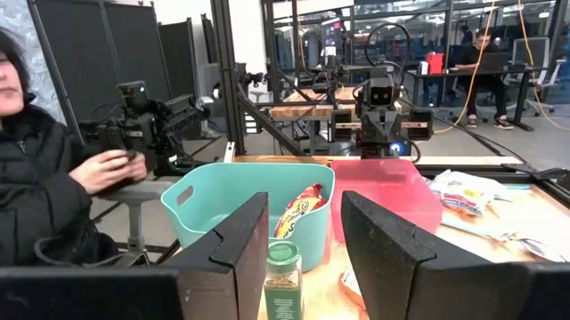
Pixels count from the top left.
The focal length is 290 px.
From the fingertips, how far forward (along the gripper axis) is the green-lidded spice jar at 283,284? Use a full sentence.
Counting only the direction the gripper points, the green-lidded spice jar at 283,284 is ahead of the jaw tips by 16 cm.
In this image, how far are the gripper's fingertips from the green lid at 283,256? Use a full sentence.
The green lid at 283,256 lies roughly 24 cm from the fingertips.
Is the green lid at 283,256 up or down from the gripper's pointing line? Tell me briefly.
Move down.
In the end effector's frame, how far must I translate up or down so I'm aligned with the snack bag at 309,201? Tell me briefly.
It's 17 cm down.
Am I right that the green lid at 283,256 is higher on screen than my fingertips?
No.
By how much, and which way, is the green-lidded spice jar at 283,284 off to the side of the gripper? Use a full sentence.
Compared with the fingertips, the green-lidded spice jar at 283,284 sits off to the side by 1 cm to the left.
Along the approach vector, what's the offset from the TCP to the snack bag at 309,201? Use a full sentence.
The axial distance from the jaws to the snack bag at 309,201 is 32 cm.
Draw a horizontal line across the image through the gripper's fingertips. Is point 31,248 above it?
No.
